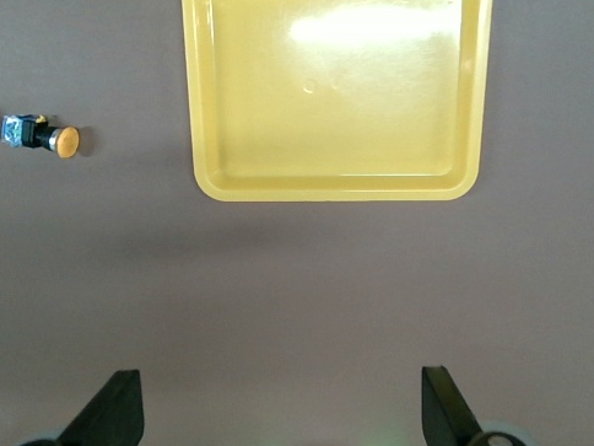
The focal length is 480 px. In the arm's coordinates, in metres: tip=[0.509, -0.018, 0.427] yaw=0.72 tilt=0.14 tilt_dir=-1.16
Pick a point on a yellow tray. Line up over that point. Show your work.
Yellow tray: at (336, 69)
Going straight down, the gripper lands at: (316, 163)
Offset right in the image ≈ 0.025 m
Offset up in the image ≈ 0.111 m
Image right, in the arm's axes = (cos(yaw), sin(yaw)) = (cos(0.72), sin(0.72)) = (0.752, 0.659)
Image up, in the arm's axes = (-sin(yaw), cos(yaw)) = (-0.659, 0.752)
Move = offset right · image right + offset up · image up = 0.025 · (0.752, 0.659) + 0.111 · (-0.659, 0.752) = (-0.054, 0.100) m
New position = tip + move = (0.509, -0.018) + (-0.054, 0.100) = (0.455, 0.082) m
Distance to move = √((-0.054)² + 0.100²) = 0.114 m
Lined up already (within 0.02 m)? 0.114 ≥ 0.02, so no
